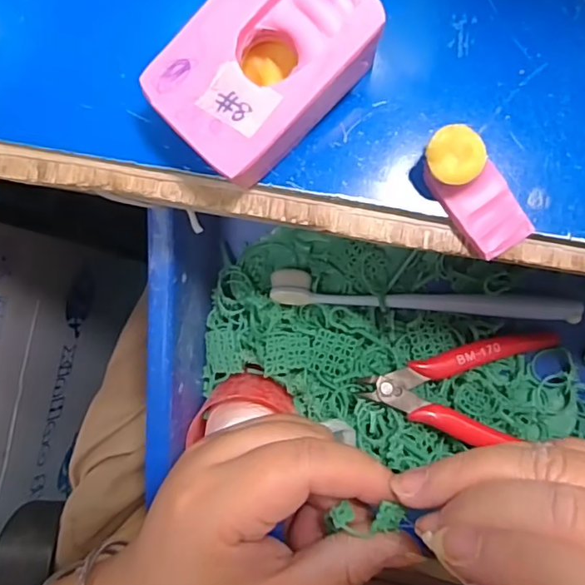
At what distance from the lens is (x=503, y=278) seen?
0.311 m

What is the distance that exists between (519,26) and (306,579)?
0.670 ft

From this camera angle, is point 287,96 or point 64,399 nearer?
point 287,96

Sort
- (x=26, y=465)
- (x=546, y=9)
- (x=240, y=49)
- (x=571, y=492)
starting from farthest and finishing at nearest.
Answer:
(x=26, y=465) > (x=546, y=9) > (x=240, y=49) > (x=571, y=492)

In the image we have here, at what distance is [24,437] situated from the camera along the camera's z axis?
49.6 cm

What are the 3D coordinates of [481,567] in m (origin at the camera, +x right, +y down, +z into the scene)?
(0.048, 0.069, 0.138)

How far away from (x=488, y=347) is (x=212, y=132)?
8.58 inches

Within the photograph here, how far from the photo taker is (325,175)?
7.56 inches

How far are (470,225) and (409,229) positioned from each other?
0.071 feet

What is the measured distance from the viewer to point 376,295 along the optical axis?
1.003 ft

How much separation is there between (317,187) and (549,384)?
0.711 ft

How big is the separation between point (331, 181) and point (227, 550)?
0.125 meters

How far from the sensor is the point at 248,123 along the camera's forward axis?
0.165 m

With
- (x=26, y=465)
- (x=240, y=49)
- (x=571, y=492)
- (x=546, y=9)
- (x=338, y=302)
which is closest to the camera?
(x=571, y=492)

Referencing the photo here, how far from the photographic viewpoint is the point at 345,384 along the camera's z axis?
1.047 feet

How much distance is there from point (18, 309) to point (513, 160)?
1.303 feet

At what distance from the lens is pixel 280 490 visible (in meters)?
0.170

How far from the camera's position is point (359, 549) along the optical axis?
179mm

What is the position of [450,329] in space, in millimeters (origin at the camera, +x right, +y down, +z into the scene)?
(96, 21, 325)

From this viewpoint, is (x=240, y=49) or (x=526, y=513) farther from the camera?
(x=240, y=49)

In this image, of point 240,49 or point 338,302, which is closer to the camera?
point 240,49

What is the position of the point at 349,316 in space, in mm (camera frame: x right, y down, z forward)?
(34, 13, 315)

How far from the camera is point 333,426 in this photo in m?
0.297
